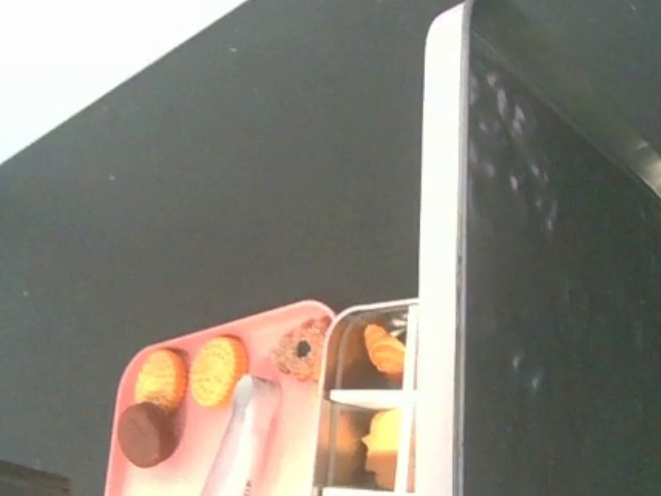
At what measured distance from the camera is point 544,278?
149mm

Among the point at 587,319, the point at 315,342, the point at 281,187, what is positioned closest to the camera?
the point at 587,319

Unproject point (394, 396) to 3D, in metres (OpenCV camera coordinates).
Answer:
(0.032, 0.073, 0.326)

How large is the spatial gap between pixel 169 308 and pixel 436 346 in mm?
462

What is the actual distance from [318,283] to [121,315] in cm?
21.9

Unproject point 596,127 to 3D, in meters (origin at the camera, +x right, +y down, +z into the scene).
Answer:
(0.075, -0.034, 0.182)

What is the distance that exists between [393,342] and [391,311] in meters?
0.02

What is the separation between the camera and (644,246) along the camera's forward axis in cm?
20.1

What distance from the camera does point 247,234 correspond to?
0.51 m

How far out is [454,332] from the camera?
3.91 inches

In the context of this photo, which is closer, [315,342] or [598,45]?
[598,45]

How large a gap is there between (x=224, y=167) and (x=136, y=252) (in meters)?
0.11

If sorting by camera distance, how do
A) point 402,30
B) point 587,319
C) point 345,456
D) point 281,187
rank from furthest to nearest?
point 281,187 > point 402,30 > point 345,456 > point 587,319

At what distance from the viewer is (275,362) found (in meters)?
0.43

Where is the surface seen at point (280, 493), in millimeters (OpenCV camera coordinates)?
(-29, 147, 404)

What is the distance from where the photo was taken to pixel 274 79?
1.790ft

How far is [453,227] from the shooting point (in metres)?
0.10

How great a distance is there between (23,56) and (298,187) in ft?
1.30

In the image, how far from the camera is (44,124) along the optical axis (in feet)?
2.71

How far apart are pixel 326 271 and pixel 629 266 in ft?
0.87

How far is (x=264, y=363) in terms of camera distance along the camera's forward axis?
0.44 meters

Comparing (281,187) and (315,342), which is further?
(281,187)

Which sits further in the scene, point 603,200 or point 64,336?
point 64,336
